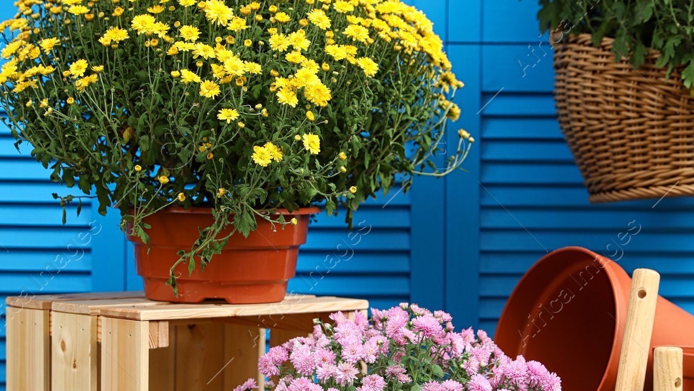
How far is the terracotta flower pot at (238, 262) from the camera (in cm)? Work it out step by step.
Opposite edges: (131, 240), (305, 241)
True size ≈ 32.9 cm
Size in the image = sqrt((305 - 131)^2 + (241 - 240)^2) = 174 px
Focal length ≈ 1170 px
Distance from the camera = focal length * true size / size in the image = 1170 * 32.9 / 174 = 221.2 cm
